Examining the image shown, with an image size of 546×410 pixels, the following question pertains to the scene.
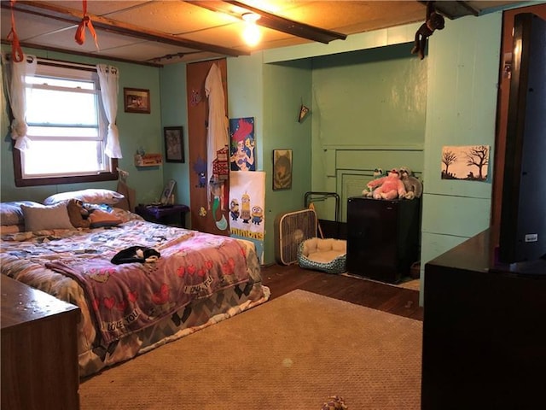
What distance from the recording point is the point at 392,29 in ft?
11.8

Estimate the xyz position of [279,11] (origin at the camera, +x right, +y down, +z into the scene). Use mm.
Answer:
(45, -1349, 3105)

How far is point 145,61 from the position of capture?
5.08 m

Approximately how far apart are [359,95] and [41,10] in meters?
2.99

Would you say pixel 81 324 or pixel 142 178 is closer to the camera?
pixel 81 324

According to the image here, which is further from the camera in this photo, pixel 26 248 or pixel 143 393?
pixel 26 248

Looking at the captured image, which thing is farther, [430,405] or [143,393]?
[143,393]

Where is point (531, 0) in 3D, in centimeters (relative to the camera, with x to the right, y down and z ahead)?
(168, -132, 288)

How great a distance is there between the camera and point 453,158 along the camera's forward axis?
130 inches

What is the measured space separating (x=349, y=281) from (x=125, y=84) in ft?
10.8

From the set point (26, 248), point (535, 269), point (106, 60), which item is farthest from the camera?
point (106, 60)

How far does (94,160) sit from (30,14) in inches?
76.4

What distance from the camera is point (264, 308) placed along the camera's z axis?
3.48 meters

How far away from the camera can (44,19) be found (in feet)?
10.9

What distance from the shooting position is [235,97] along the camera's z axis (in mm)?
4715

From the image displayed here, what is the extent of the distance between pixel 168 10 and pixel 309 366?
2488 mm

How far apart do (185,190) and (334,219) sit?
1804 millimetres

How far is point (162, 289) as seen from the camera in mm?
2885

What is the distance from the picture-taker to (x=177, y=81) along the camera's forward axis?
17.1 feet

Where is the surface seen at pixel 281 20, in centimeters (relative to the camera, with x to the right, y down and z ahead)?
(6, -130, 313)

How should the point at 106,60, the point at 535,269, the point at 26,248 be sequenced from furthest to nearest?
the point at 106,60 → the point at 26,248 → the point at 535,269

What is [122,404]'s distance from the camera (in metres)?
2.25

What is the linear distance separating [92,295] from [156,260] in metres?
0.53
